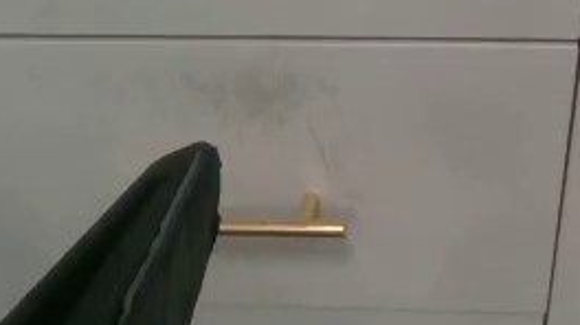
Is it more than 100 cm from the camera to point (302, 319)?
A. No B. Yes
A
